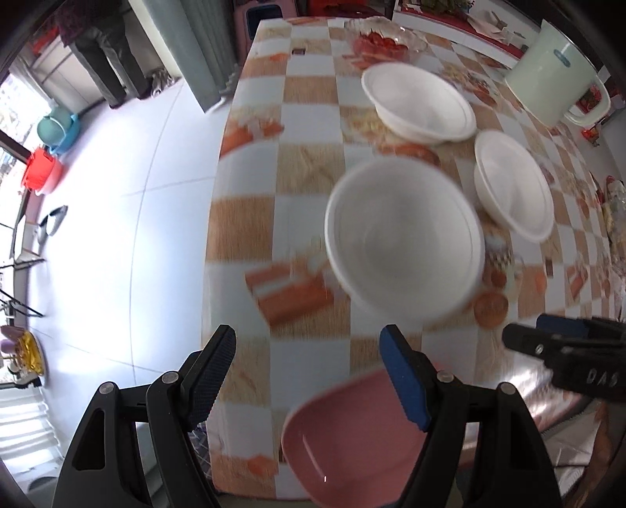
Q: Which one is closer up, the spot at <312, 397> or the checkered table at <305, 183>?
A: Pretty sure it's the spot at <312, 397>.
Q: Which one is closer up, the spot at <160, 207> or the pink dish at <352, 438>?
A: Pretty sure it's the pink dish at <352, 438>.
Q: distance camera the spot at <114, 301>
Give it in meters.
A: About 0.750 meters.
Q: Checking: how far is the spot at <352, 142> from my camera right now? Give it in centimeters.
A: Its depth is about 22.0 centimeters.
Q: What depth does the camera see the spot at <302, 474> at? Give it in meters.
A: Looks like 0.156 meters.
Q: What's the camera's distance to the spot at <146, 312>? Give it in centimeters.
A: The depth is 74.2 centimeters.
